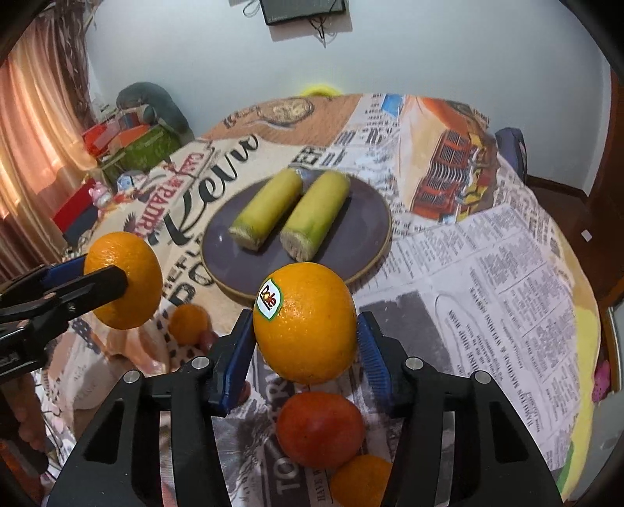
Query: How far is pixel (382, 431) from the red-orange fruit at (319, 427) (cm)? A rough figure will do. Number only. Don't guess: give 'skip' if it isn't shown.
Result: 5
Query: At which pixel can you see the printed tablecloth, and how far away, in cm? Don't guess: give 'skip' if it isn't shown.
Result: (487, 273), 17cm
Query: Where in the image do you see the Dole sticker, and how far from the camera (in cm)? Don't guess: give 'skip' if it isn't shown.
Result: (269, 300), 10cm
